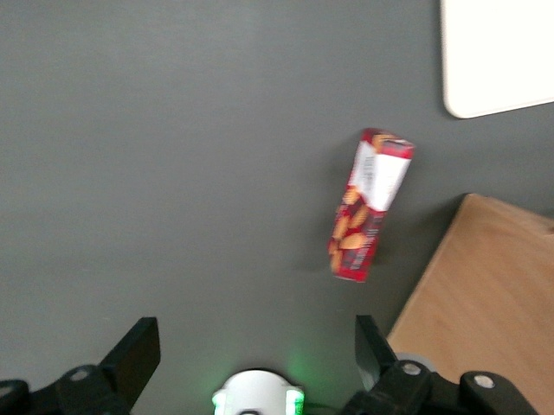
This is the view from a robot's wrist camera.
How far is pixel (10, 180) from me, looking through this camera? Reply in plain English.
Looks like 57.2 cm.

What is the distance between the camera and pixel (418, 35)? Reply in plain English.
That's 46.5 cm.

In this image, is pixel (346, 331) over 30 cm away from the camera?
Yes.

